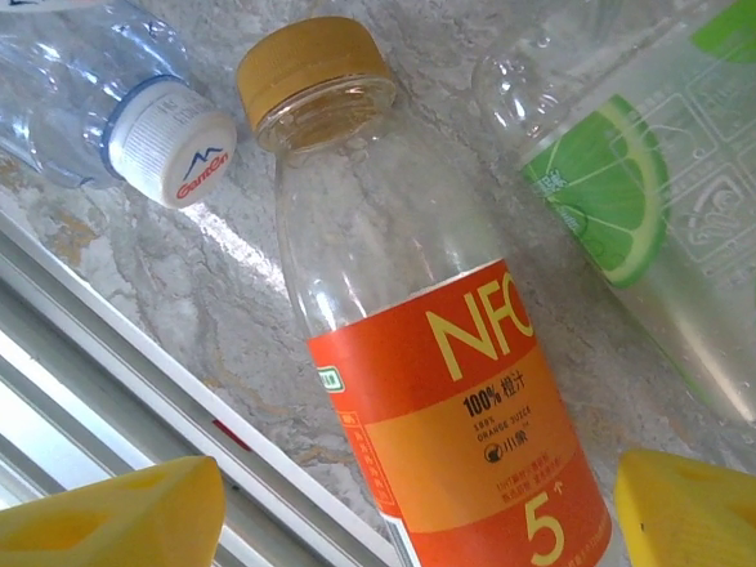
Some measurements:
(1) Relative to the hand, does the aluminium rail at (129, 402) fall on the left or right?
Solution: left
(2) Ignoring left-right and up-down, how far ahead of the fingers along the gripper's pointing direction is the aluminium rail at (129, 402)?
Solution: roughly 9.0 cm
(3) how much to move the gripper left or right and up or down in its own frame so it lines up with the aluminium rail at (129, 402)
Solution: 11.3 cm to the left, then 5.3 cm down
